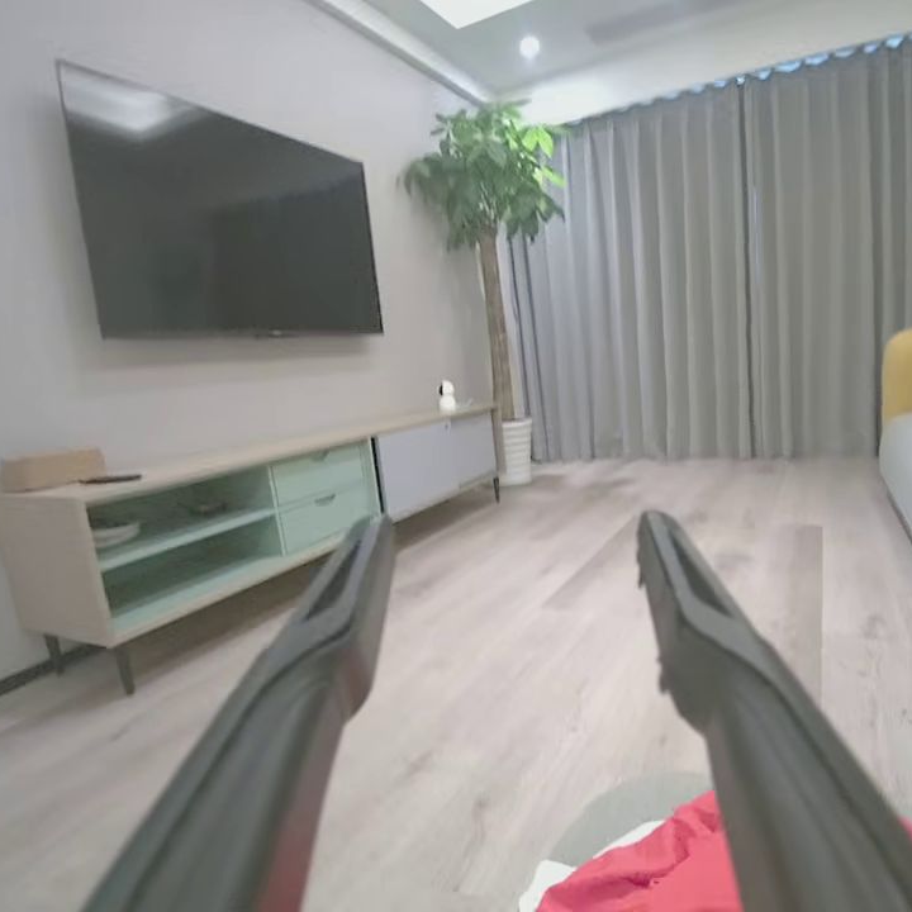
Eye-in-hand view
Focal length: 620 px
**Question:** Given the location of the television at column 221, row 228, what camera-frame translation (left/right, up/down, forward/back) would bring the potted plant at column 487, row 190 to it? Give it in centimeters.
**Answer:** left by 81.3 cm, then down by 62.8 cm, then back by 107.2 cm

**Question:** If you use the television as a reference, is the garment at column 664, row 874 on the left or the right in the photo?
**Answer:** right

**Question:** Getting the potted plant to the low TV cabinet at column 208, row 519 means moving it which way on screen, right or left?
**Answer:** left

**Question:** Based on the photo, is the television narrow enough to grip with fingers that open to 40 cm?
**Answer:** no

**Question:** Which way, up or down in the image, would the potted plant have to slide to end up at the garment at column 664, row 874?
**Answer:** down

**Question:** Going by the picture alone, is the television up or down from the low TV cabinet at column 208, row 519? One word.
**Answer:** up

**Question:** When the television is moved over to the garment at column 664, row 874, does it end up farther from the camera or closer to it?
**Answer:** closer

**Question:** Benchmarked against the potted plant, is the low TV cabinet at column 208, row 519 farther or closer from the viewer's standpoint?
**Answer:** closer

